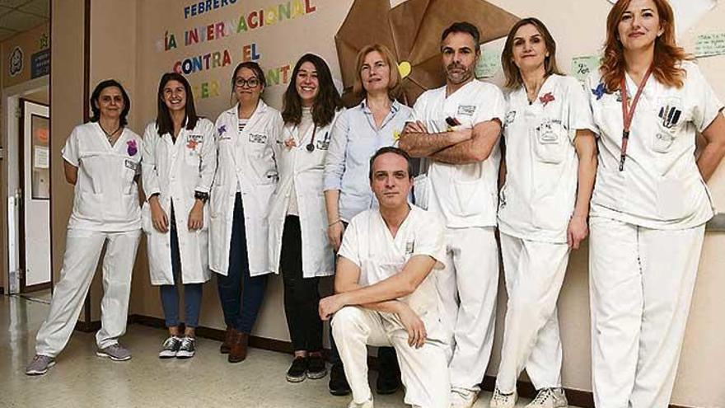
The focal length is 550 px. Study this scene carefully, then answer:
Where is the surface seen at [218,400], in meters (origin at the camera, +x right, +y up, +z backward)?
(-0.59, -0.80, -2.26)

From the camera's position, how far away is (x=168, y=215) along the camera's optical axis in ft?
9.76

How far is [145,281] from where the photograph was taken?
3732 mm

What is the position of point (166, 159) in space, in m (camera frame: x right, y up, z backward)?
(-1.06, 0.24, -2.98)

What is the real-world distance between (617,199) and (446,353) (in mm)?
853

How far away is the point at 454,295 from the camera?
224cm

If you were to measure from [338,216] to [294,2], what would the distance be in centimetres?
133

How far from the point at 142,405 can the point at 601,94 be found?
2113 mm

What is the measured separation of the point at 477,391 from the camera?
2203mm

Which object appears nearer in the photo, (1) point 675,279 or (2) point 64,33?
(1) point 675,279

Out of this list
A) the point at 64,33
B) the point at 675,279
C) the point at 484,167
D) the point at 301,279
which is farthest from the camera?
the point at 64,33

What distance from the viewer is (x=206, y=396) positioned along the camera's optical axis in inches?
91.0

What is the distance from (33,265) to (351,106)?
14.3 feet

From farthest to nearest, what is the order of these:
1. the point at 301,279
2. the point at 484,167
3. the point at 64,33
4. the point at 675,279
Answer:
the point at 64,33
the point at 301,279
the point at 484,167
the point at 675,279

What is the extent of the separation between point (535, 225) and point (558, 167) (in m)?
0.23

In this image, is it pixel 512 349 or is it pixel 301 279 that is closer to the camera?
pixel 512 349

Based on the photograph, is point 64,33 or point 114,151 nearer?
point 114,151

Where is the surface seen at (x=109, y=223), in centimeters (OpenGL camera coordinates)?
(-132, -10, -287)

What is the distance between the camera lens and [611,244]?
6.27ft

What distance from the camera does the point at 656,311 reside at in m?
1.85

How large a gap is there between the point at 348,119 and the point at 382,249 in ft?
2.19

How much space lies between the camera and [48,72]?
4895 millimetres

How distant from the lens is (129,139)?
2982 mm
